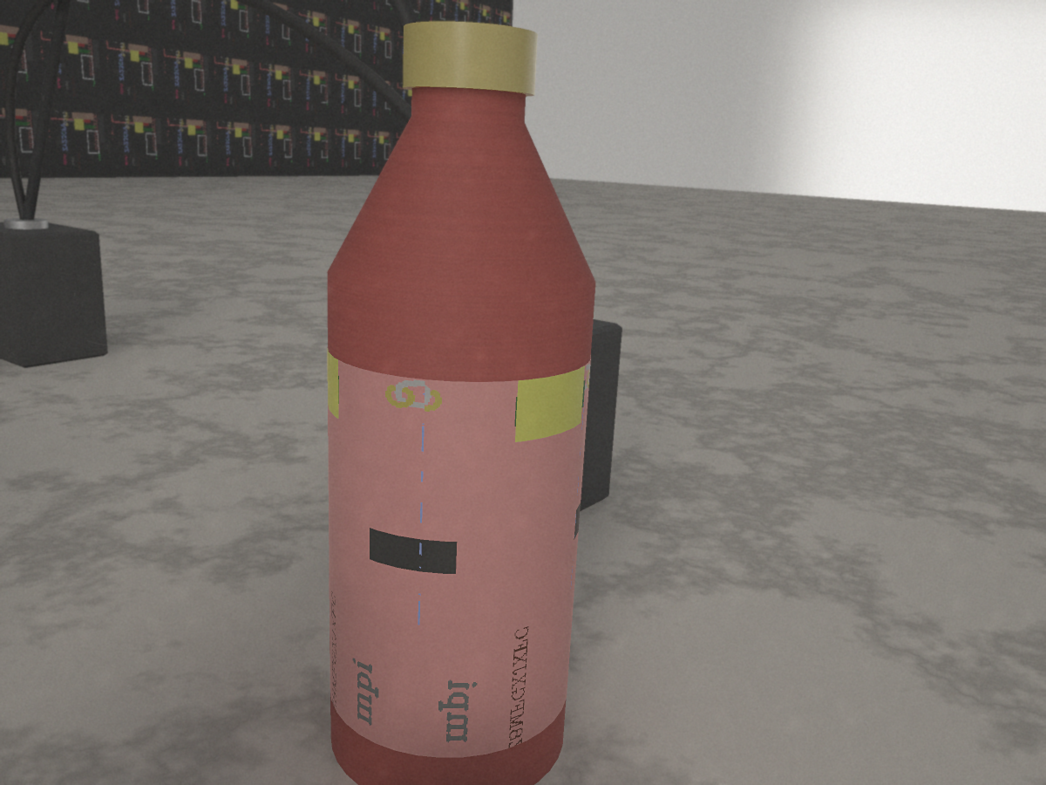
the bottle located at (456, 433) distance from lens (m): 0.193
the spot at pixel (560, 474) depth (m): 0.208
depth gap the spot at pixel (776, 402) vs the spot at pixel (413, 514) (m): 0.401
